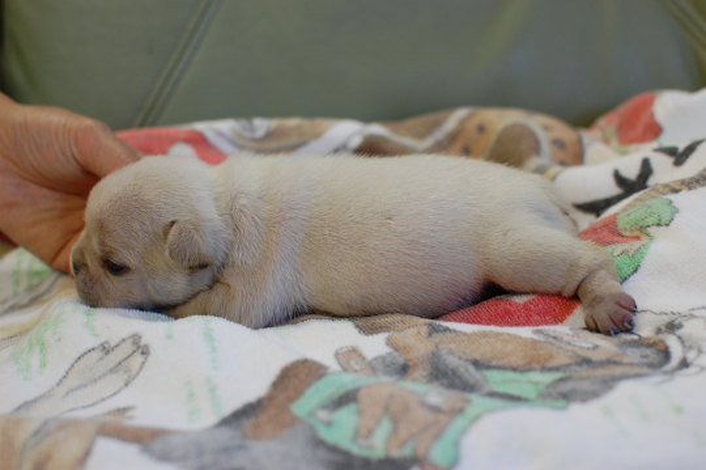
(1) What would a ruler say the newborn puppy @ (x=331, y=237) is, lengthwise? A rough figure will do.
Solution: 18 centimetres
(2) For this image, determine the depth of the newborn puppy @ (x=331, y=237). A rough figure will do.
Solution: 26 centimetres
